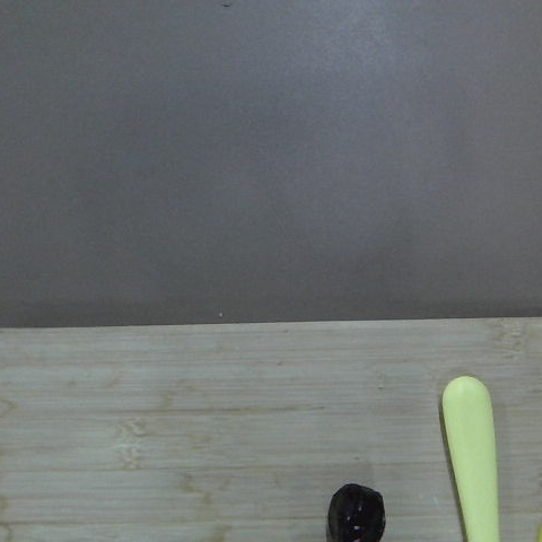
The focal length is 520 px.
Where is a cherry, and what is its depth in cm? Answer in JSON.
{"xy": [356, 515], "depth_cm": 21.2}
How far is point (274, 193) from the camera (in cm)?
26.7
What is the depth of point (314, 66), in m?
0.276
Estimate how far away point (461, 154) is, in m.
0.272
